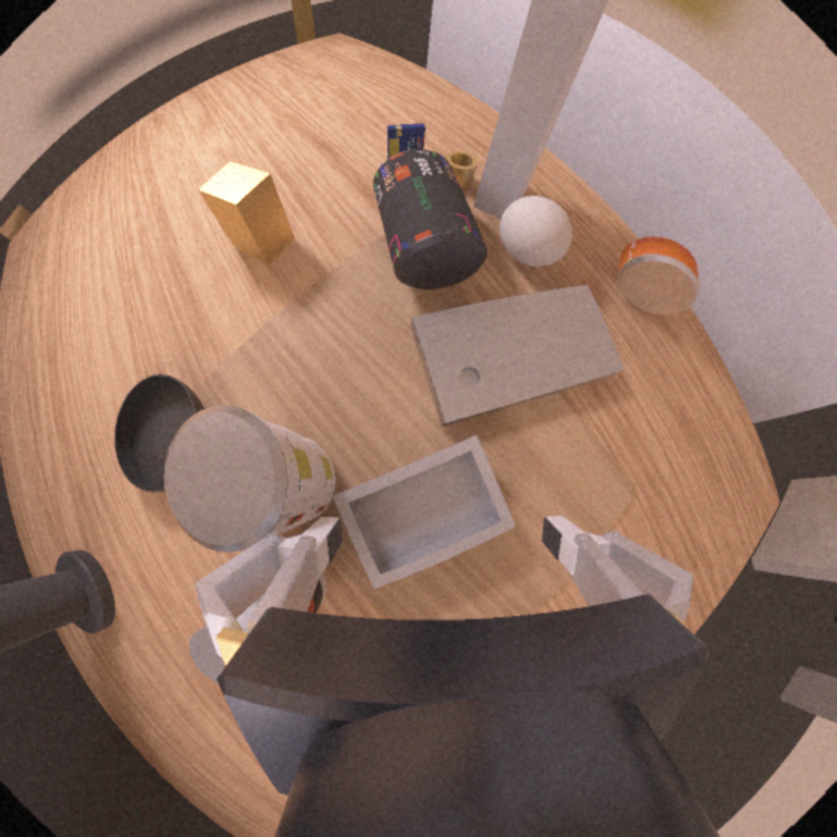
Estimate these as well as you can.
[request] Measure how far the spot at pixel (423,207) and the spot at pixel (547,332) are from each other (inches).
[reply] 5.4
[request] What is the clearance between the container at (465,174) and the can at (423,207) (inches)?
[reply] 0.9
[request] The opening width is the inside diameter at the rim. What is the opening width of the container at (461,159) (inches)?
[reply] 0.9
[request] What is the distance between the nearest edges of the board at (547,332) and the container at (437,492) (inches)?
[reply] 0.6
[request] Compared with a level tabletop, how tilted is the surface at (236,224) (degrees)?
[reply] 90
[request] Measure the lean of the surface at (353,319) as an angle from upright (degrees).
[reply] 90
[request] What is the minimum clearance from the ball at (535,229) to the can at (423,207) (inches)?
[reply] 1.1
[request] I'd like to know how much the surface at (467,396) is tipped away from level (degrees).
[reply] 0
